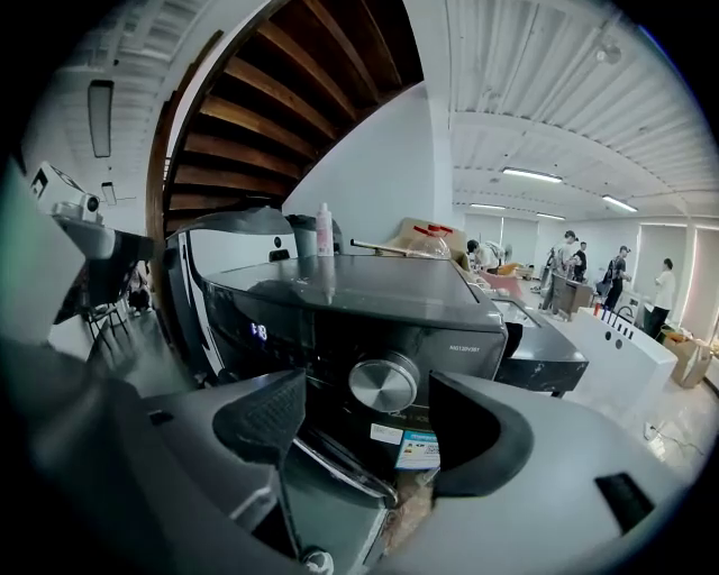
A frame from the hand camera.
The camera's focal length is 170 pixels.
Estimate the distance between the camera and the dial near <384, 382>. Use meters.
0.14
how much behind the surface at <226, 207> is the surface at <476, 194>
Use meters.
3.72
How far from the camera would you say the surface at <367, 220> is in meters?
1.60
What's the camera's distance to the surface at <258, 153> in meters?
1.10
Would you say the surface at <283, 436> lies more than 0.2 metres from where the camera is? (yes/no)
No
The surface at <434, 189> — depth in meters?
1.33
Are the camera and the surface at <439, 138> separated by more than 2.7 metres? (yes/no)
No
